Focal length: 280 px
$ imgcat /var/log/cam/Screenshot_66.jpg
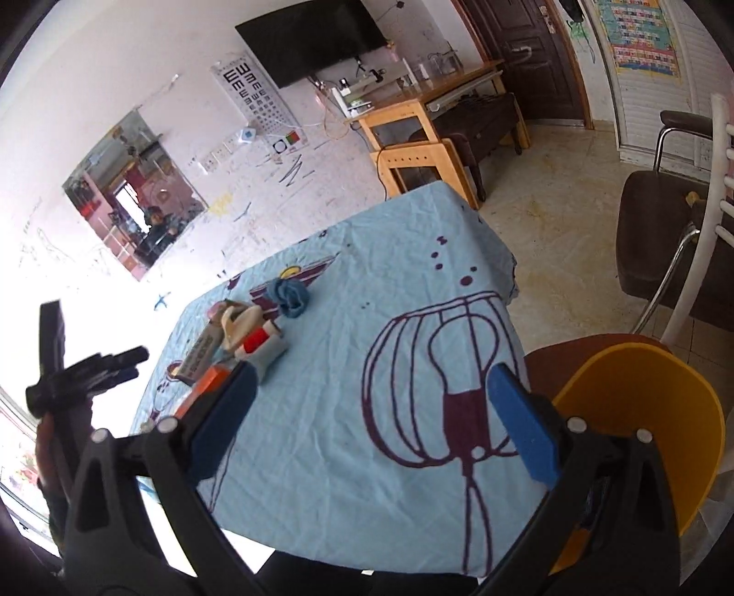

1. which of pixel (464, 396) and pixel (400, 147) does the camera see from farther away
Pixel (400, 147).
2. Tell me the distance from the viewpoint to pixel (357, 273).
0.293 m.
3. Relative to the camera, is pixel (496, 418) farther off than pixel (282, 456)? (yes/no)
No.
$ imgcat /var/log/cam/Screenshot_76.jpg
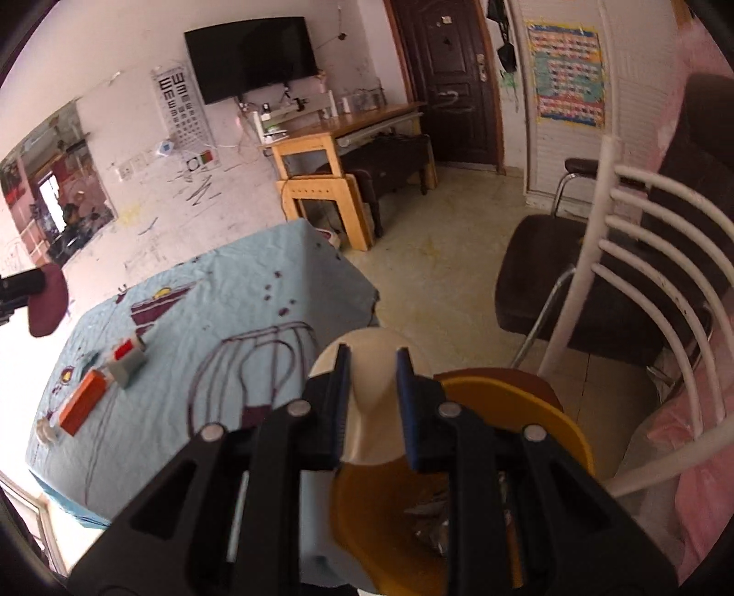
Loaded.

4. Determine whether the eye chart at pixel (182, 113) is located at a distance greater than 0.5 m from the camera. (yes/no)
Yes.
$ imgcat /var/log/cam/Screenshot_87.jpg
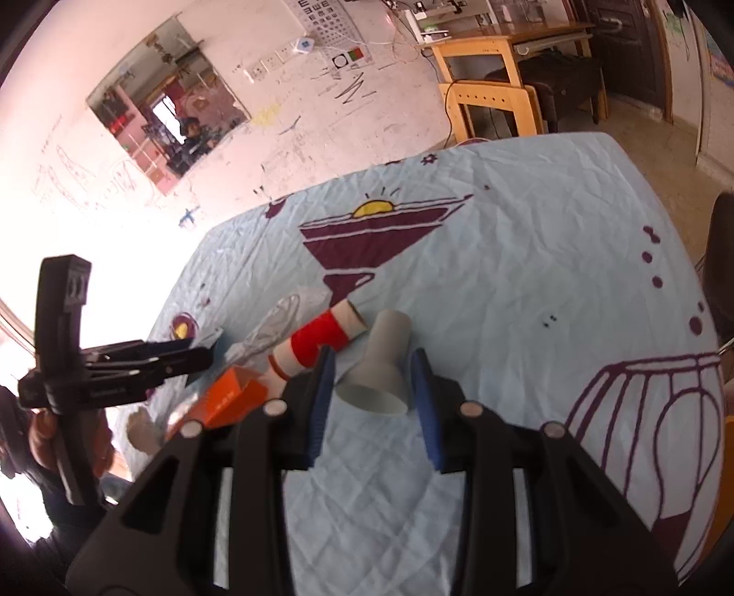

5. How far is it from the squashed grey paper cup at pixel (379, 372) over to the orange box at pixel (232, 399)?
0.094 m.
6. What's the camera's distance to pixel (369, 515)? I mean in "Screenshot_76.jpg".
0.236 m.
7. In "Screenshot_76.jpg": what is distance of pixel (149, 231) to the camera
1.183 m.
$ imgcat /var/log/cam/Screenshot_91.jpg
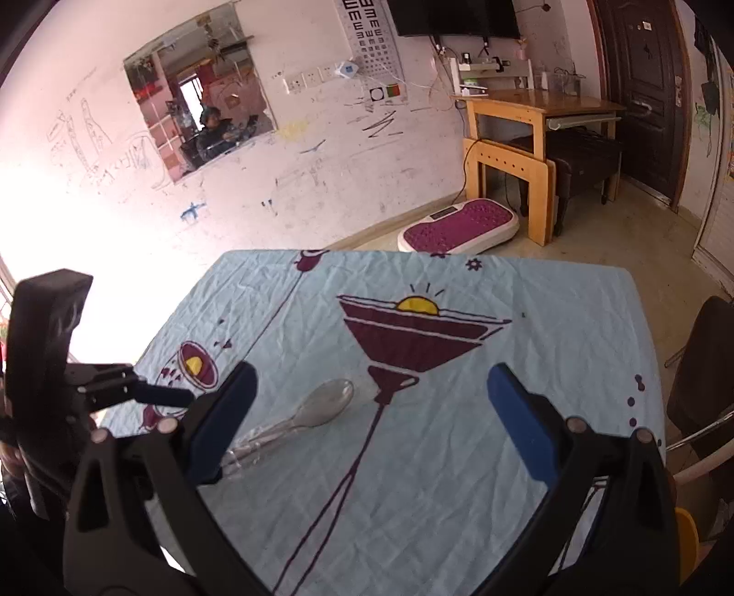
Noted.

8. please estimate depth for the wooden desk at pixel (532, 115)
0.961 m.
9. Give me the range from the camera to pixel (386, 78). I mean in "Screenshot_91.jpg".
1.169 m.
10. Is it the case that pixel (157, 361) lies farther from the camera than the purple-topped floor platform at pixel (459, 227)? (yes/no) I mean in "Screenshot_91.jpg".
No.
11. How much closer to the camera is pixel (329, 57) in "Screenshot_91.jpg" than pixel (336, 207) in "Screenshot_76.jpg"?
0.761 m.
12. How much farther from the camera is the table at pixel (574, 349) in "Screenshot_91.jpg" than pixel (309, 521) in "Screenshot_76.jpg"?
0.072 m.
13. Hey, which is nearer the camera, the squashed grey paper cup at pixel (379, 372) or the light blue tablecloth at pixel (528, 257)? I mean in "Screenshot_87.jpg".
The squashed grey paper cup.
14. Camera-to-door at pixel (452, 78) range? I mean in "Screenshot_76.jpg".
1.949 m.
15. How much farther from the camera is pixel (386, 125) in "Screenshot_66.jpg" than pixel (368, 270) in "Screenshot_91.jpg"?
1.367 m.
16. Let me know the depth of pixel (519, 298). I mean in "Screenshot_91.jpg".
0.231 m.
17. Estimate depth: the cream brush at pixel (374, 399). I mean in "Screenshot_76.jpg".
0.110 m.
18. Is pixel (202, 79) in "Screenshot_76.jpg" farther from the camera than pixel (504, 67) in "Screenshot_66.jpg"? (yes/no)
No.
